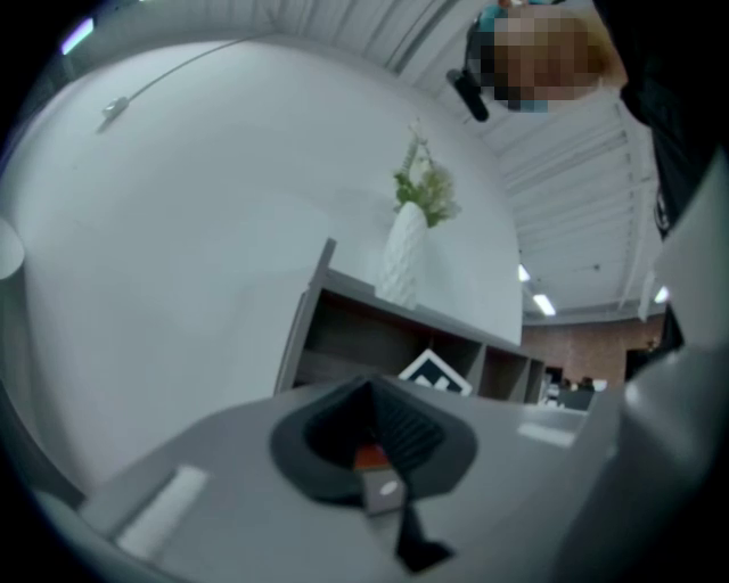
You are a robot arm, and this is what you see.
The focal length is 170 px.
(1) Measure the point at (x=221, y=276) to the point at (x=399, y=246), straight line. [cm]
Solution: 29.4 cm
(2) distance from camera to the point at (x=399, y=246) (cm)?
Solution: 25.0 cm
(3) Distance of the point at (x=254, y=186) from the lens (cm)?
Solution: 27.3 cm
